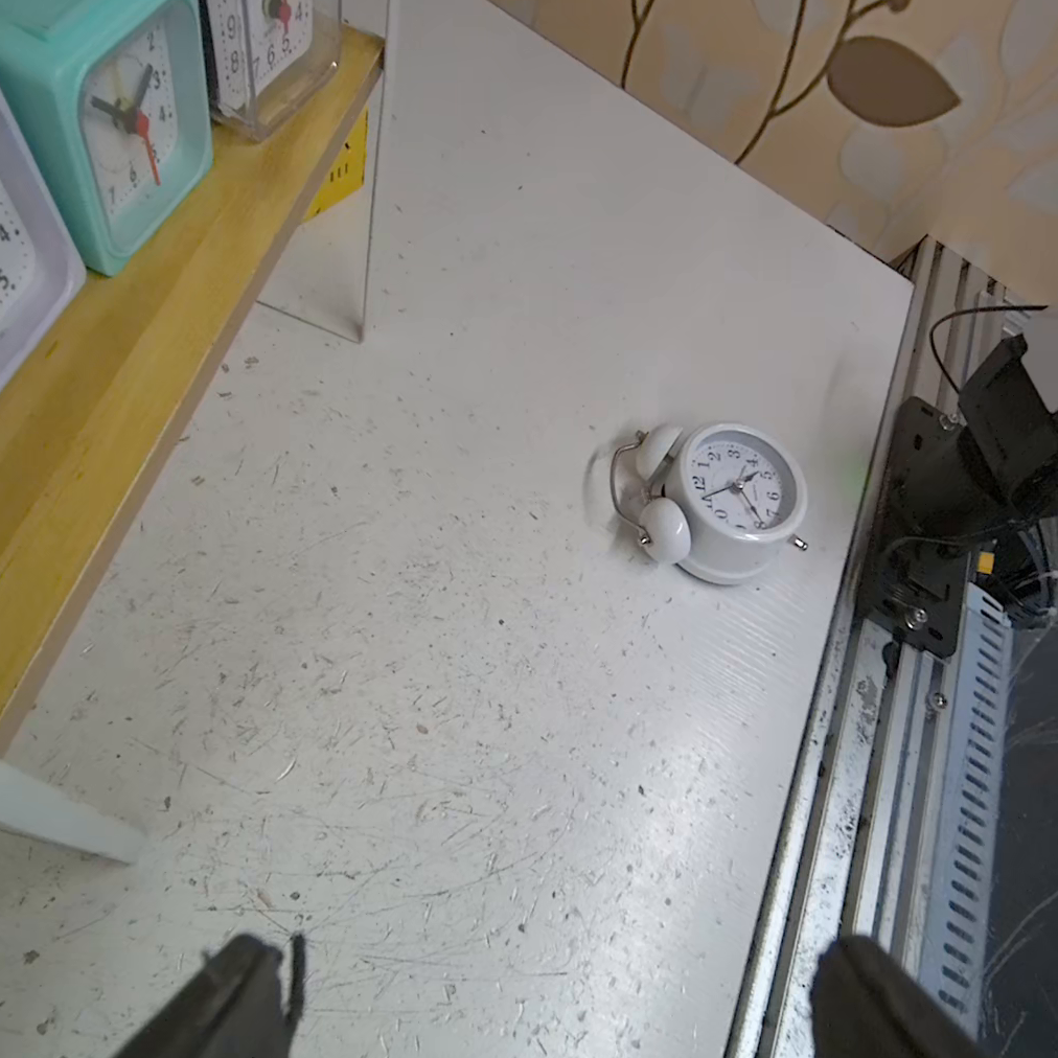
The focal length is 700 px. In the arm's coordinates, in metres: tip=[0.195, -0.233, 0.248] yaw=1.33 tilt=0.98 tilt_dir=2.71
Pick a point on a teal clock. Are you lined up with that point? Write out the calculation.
Teal clock: pixel (79, 20)
Spot straight below the gripper: (398, 970)
Error right in the picture ≈ -0.112 m
Error up in the picture ≈ 0.184 m
Picture right, in the arm's axes = (cos(yaw), sin(yaw)) = (cos(1.33), sin(1.33)) = (0.238, 0.971)
Picture up, in the arm's axes = (-sin(yaw), cos(yaw)) = (-0.971, 0.238)
Move = error right × picture right + error up × picture up = -0.112 × (0.238, 0.971) + 0.184 × (-0.971, 0.238) = (-0.205, -0.065) m
Goal = tip + move = (0.195, -0.233) + (-0.205, -0.065) = (-0.010, -0.298) m
Length of the move = √((-0.205)² + (-0.065)²) = 0.215 m
Lined up (within 0.02 m)? 0.215 ≥ 0.02, so no
